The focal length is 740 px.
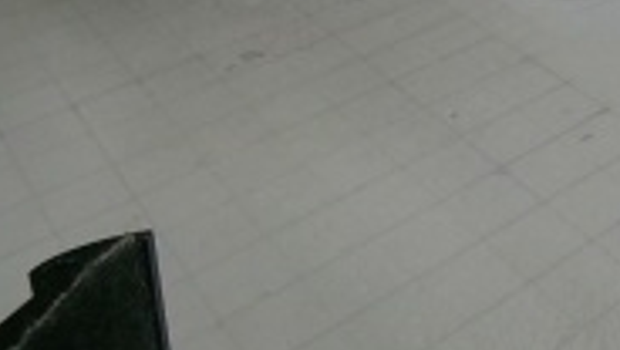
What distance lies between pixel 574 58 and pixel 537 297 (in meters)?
0.114

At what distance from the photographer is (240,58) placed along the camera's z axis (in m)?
0.285

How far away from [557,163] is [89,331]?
0.173m

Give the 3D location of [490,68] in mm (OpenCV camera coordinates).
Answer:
(65, -38, 261)

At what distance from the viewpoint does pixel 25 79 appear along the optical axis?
0.955 ft

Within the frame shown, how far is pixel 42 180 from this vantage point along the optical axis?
0.805 ft

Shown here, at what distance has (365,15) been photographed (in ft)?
0.982

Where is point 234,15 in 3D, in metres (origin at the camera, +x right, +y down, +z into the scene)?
(-0.029, -0.064, 0.310)

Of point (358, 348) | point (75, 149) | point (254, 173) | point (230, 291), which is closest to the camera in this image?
point (358, 348)

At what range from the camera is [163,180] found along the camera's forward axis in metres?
0.238

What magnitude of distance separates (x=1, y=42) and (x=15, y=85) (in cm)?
3.5

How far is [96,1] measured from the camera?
1.083ft

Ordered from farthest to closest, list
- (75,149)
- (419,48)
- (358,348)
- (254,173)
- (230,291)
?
(419,48), (75,149), (254,173), (230,291), (358,348)

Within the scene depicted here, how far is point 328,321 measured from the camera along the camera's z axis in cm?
18.7

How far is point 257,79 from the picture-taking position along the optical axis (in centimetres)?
27.4

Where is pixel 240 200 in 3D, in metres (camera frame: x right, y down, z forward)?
(-0.019, 0.008, 0.226)

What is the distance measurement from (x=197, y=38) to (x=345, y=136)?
88mm

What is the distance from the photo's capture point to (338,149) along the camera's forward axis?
0.781ft

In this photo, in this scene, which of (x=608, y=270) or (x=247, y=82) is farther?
(x=247, y=82)

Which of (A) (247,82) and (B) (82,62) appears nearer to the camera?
(A) (247,82)

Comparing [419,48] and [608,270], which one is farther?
[419,48]

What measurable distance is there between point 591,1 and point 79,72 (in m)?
0.200

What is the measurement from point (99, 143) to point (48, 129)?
0.021 metres
